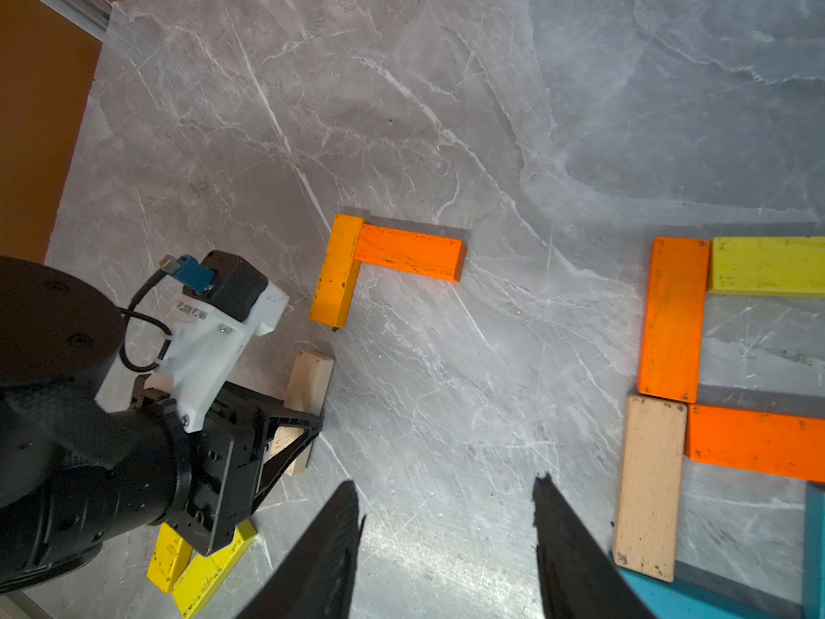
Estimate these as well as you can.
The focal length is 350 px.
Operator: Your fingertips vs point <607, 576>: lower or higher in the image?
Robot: The fingertips are higher in the image.
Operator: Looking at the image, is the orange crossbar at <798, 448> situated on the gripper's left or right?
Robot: Right, no doubt.
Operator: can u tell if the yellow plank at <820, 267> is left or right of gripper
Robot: It's right for the yellow plank at <820, 267>.
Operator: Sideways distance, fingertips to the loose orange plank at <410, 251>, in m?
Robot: Probably 0.031 metres to the left.
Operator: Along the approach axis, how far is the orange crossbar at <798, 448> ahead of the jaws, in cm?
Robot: 6.8 centimetres along the approach axis.
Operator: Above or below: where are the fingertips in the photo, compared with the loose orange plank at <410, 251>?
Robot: In the photo, the fingertips are below the loose orange plank at <410, 251>.
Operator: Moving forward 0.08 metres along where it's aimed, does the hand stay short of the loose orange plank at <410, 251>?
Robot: yes
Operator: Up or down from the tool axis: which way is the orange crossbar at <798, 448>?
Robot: Go down.
